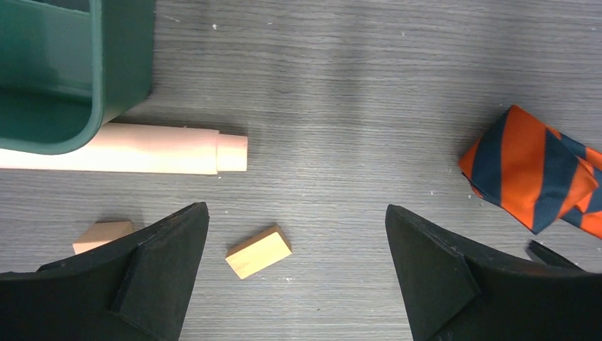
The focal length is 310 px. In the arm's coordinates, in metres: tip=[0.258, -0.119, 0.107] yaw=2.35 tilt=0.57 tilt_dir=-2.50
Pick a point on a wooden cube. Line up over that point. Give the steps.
Wooden cube: at (251, 256)
Spot straight below the gripper: (286, 158)
Offset right in the image ≈ -0.029 m
Offset up in the image ≈ -0.079 m
Image right, in the arm's axes = (cos(yaw), sin(yaw)) = (cos(2.35), sin(2.35)) = (-0.703, 0.711)
Image up, in the arm's axes = (-sin(yaw), cos(yaw)) = (-0.711, -0.703)
Move = offset right × image right + offset up × image up = -0.029 × (-0.703, 0.711) + (-0.079) × (-0.711, -0.703) = (0.077, 0.035) m
New position = tip + move = (0.258, -0.119) + (0.077, 0.035) = (0.335, -0.084) m
Distance to move = √(0.077² + 0.035²) = 0.085 m
Already lined up (within 0.02 m)? 0.085 ≥ 0.02, so no
